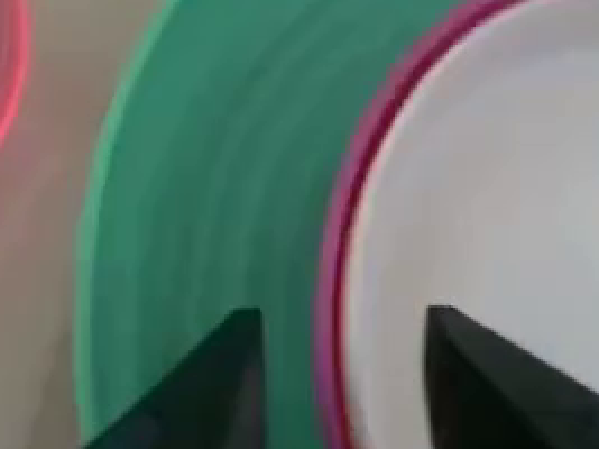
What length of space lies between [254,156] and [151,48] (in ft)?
0.110

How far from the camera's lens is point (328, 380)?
0.381 feet

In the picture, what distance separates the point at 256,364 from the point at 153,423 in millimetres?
21

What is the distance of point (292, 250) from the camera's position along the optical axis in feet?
0.518

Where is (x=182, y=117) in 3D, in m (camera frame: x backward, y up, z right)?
(-0.144, 0.021, -0.023)

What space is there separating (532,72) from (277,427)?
0.092 m

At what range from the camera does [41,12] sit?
7.70 inches

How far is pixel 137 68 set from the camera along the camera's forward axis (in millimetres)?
133

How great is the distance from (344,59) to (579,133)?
0.185 ft

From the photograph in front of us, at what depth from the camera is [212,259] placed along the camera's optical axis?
14.4 cm

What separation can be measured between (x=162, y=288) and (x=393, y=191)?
0.047 metres

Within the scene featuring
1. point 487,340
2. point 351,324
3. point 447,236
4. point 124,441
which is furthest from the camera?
point 447,236

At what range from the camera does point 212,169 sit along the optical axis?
14.9 centimetres

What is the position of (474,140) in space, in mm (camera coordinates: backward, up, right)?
(-154, 18, 37)

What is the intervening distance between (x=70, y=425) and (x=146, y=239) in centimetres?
5.2

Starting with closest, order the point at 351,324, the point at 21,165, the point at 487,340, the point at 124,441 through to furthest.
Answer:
the point at 124,441
the point at 487,340
the point at 351,324
the point at 21,165

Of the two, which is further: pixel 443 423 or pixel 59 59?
pixel 59 59

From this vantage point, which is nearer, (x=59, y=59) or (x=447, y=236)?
(x=447, y=236)

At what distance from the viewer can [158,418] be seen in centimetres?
7.0

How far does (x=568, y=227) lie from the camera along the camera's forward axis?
168 mm

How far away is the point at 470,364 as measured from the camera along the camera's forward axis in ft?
0.276

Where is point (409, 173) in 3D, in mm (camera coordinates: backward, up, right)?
(-141, 10, 21)
